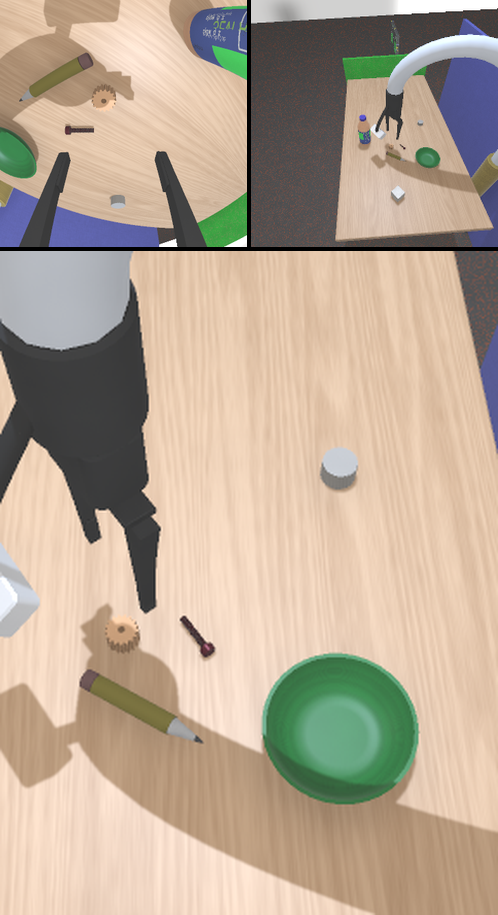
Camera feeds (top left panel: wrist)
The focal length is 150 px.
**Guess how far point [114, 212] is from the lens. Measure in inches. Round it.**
13 in.

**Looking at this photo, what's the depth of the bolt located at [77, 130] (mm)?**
178 mm.

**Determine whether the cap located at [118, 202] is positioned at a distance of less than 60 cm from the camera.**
Yep.

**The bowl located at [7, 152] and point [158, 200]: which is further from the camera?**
Point [158, 200].

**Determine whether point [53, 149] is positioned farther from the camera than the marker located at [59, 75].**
Yep.

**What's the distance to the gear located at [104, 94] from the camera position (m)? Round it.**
0.14 m.

